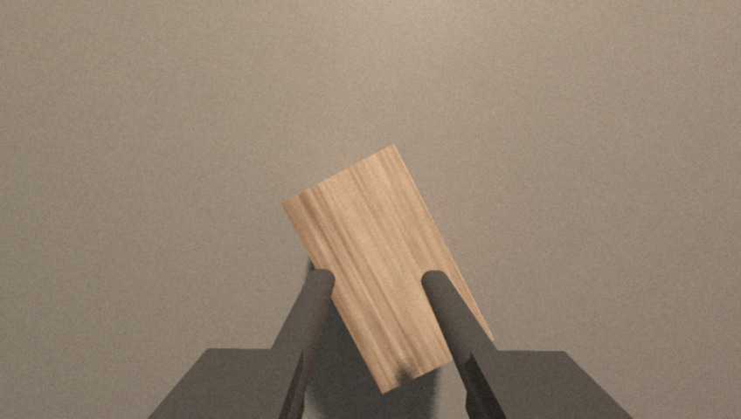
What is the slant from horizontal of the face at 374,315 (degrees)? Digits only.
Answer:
0
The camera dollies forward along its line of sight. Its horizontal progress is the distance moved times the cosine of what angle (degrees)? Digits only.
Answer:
87
